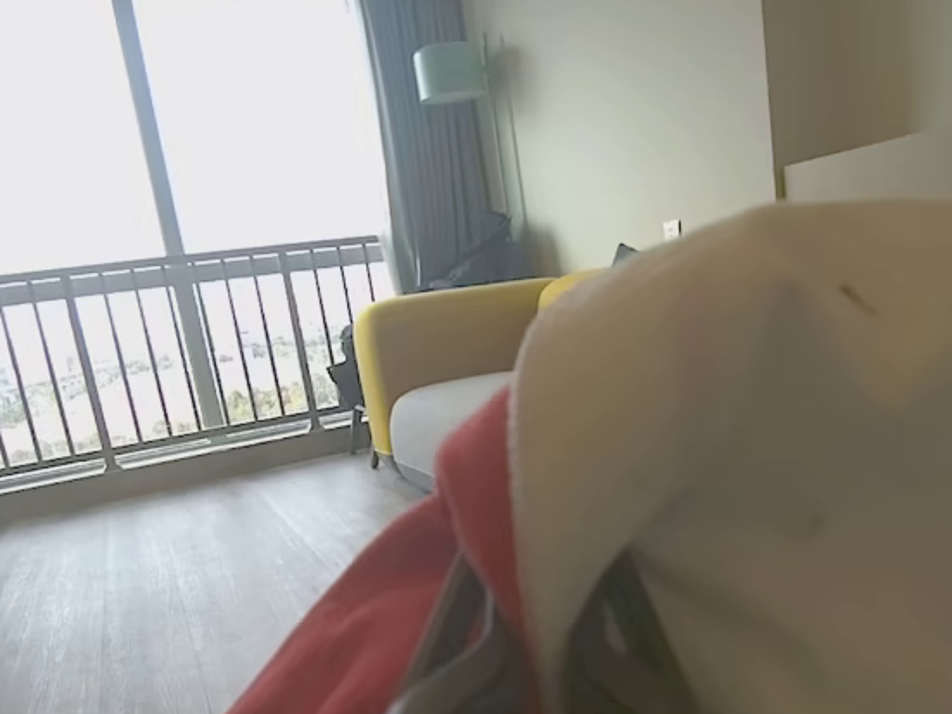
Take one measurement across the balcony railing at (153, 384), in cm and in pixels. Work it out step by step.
Physical size: about 69.2 cm
Edge pixels: (139, 261), (162, 452)
Size in the image = sqrt((162 - 139)^2 + (452 - 261)^2) = 192 px
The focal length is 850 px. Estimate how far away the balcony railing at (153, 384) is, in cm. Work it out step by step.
Distance = focal length * physical size / size in the image = 850 * 69.2 / 192 = 306.4 cm
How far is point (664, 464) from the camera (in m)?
0.077
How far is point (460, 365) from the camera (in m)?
2.669
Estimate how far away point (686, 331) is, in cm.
8.0
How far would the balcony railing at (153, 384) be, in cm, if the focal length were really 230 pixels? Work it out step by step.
Distance = focal length * physical size / size in the image = 230 * 69.2 / 192 = 82.9 cm
